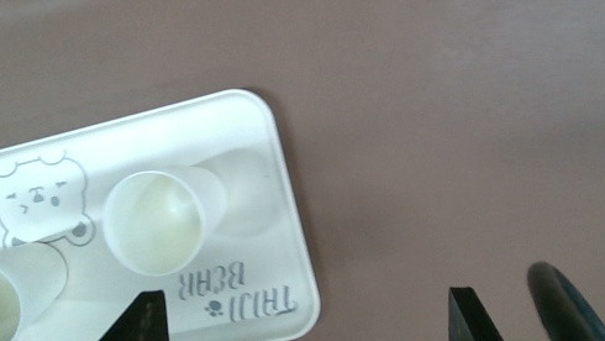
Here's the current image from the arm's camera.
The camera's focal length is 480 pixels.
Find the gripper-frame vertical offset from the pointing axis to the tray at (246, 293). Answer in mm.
Go 121 millimeters down.

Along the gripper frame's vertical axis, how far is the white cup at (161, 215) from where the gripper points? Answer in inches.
Go 2.0 inches down.

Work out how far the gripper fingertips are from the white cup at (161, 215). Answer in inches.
Around 11.3 inches, I'd say.

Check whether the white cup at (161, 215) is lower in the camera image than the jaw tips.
No.

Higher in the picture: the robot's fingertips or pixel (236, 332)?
In the picture, the robot's fingertips appear higher than pixel (236, 332).

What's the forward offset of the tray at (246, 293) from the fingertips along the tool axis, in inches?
The tray at (246, 293): 9.7 inches.

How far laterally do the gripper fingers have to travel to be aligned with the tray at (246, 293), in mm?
I'd say 69 millimeters left.

